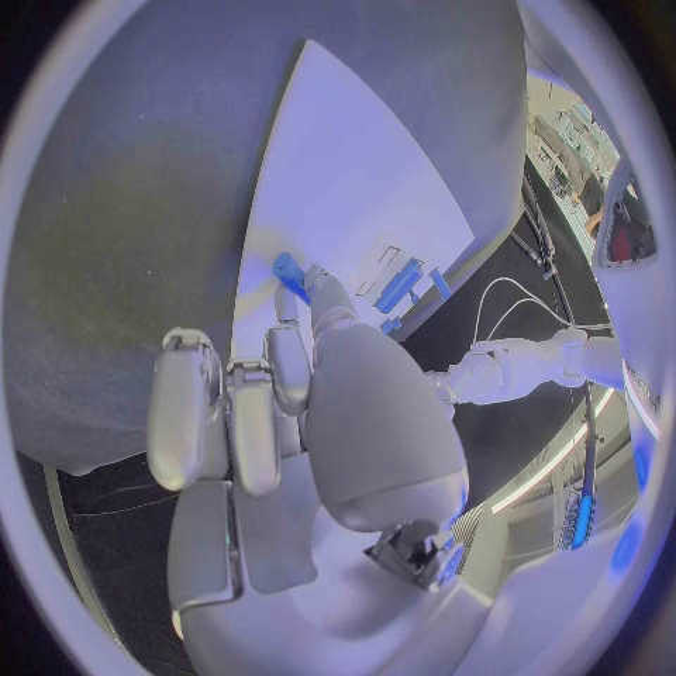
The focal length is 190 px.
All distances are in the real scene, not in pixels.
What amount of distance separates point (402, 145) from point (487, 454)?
3.849 ft

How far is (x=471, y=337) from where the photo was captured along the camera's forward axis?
0.64m

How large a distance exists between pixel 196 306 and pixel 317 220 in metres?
0.09

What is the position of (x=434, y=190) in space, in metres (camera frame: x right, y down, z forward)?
(0.094, -0.107, 0.139)

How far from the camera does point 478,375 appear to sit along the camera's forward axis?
0.32m

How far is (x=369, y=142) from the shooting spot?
3.30 inches

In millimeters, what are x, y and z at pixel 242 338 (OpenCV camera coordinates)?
(-80, 1, 162)

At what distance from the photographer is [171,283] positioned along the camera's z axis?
87 mm

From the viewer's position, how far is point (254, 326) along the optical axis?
0.16m

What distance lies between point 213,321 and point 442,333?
2.699ft

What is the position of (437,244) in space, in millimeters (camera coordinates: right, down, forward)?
(144, -101, 223)

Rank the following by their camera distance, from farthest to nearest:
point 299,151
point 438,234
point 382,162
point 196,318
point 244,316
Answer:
point 438,234 > point 244,316 > point 196,318 > point 382,162 > point 299,151

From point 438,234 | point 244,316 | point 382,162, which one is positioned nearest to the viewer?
point 382,162

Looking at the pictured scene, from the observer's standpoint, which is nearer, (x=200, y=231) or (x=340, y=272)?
(x=200, y=231)

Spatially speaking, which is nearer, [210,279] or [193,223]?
[193,223]

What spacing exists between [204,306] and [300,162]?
0.321 feet

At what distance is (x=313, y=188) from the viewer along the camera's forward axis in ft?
0.30

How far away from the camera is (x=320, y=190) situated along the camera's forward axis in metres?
0.10

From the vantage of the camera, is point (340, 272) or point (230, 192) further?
point (340, 272)

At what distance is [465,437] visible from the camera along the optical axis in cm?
80.8

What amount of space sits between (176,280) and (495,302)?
0.86 m

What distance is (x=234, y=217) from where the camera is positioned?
3.33 inches

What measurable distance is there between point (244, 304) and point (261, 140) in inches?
3.62
